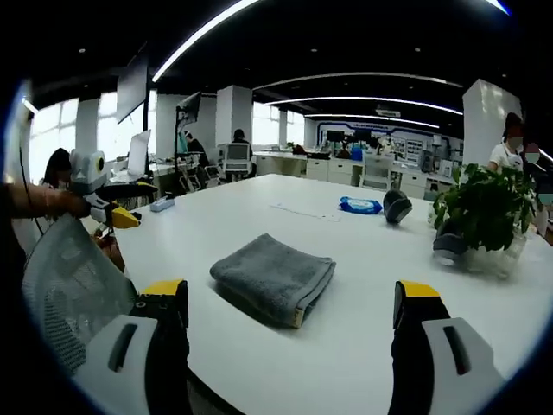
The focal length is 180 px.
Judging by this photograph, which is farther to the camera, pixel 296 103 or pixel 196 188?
pixel 296 103

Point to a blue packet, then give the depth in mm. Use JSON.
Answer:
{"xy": [359, 205], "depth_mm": 700}

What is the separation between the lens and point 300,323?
0.722ft

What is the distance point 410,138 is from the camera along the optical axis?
16.954ft

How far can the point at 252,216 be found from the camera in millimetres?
627

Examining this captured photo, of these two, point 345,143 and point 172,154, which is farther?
point 345,143

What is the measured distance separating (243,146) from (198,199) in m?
2.590

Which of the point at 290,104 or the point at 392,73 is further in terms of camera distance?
the point at 290,104

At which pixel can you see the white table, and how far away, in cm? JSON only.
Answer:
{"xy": [371, 259], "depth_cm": 38.8}

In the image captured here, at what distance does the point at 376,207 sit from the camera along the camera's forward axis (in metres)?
0.673

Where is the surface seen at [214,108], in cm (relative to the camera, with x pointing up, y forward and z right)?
(281.9, 468.5, -214.4)

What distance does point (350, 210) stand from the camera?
2.257ft

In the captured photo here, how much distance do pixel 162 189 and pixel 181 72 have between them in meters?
2.738

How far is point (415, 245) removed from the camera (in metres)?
0.431

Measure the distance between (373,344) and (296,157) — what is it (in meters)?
3.246

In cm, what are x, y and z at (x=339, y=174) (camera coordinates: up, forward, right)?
(44.7, 281.5, 85.0)

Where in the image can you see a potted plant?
[484,207]

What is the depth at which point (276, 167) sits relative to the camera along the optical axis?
3.710 m

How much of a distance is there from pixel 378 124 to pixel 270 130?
155.89 inches

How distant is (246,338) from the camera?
20.1 centimetres

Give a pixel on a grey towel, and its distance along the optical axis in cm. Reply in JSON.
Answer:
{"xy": [275, 277], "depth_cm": 28.8}
